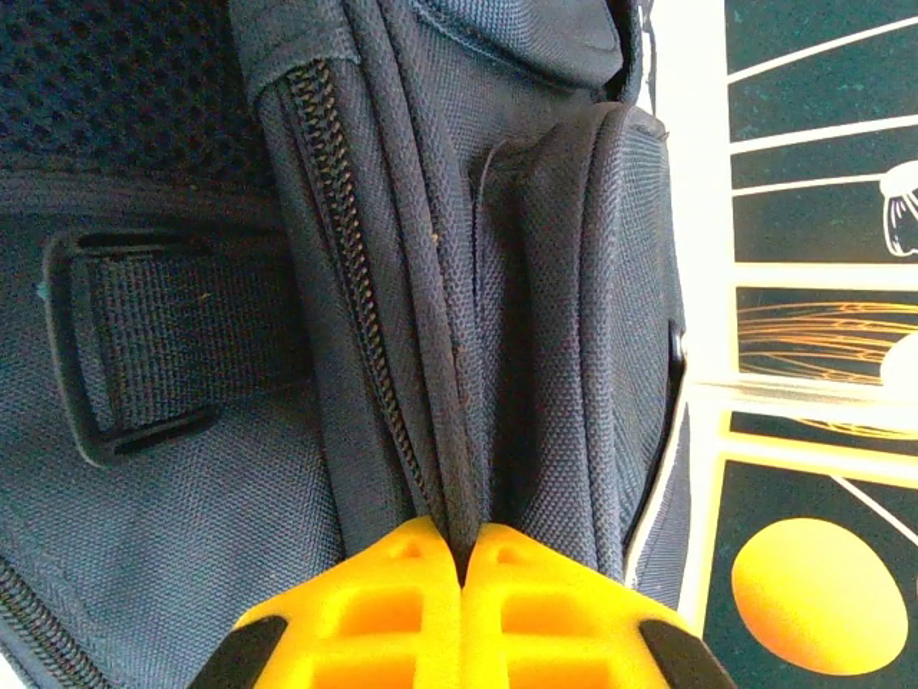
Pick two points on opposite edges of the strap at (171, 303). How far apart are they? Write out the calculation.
Real size ≈ 3.6 cm
Opposite edges: (158, 235), (195, 428)
Size in the image = √((195 - 158)² + (428 - 235)²) = 197 px
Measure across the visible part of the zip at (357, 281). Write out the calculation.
Real size ≈ 6.3 cm
Opposite edges: (306, 65), (400, 457)
Size in the image = √((400 - 306)² + (457 - 65)²) = 403 px
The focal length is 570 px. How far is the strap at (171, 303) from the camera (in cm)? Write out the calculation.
Depth = focal length · real size / size in the image = 570 · 3.6 / 197 = 10.4 cm
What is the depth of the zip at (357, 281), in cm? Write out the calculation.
Depth = focal length · real size / size in the image = 570 · 6.3 / 403 = 8.9 cm
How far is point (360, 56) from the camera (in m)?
0.08
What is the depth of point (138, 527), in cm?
10.4
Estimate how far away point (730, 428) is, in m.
0.83
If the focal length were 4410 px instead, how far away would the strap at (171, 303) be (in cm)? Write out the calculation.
Depth = focal length · real size / size in the image = 4410 · 3.6 / 197 = 80.6 cm
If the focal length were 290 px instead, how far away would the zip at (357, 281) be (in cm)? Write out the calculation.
Depth = focal length · real size / size in the image = 290 · 6.3 / 403 = 4.5 cm
